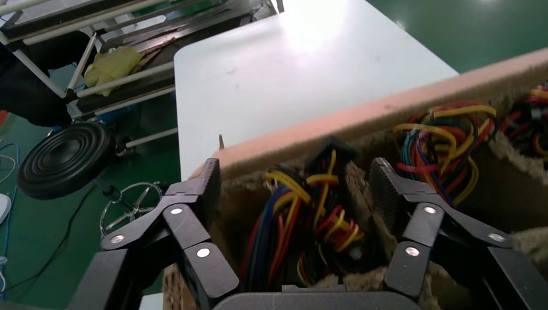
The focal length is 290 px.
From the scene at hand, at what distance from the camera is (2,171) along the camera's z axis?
2032 mm

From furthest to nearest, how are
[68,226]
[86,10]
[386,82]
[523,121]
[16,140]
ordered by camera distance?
1. [16,140]
2. [68,226]
3. [86,10]
4. [386,82]
5. [523,121]

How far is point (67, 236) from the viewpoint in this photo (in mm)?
1535

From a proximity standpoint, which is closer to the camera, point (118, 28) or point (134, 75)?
point (134, 75)

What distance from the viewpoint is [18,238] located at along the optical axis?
1604mm

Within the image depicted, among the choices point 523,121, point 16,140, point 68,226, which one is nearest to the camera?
point 523,121

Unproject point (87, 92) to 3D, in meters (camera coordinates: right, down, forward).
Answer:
(-0.878, -0.295, 1.353)

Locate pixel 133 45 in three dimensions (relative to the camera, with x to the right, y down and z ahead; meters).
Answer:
(-0.831, -0.650, 1.704)

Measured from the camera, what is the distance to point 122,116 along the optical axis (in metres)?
2.099

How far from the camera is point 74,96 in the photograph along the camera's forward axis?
1.372m

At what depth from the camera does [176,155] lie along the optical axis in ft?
5.750

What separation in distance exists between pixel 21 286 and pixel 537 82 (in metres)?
1.986

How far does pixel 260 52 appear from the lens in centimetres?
78.3

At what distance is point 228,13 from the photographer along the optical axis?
167.0 cm

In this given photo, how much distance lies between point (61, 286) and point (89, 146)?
83.0 centimetres

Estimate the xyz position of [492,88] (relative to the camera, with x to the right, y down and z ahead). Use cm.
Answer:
(13.8, -4.2, 18.0)

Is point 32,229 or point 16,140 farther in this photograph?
point 16,140

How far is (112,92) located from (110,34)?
75.3 cm

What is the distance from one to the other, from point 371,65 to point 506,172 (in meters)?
0.520

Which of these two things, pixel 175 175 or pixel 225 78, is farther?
pixel 175 175

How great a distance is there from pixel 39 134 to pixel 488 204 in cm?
282.8

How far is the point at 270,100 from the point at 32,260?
1648 mm

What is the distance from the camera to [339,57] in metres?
0.691
